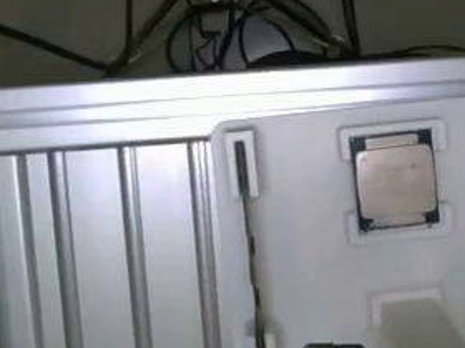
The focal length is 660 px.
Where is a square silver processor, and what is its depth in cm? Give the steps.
Position in the image: (394, 166)
Endpoints: (392, 136), (400, 225)
Span in the image = √((400 - 392)² + (225 - 136)²) = 89 px
Real span ≈ 4.9 cm
Distance = focal length × real span / span in the image = 660 × 4.9 / 89 = 36.3 cm
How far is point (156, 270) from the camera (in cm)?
37.0
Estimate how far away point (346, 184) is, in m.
0.362
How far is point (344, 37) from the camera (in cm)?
120.8
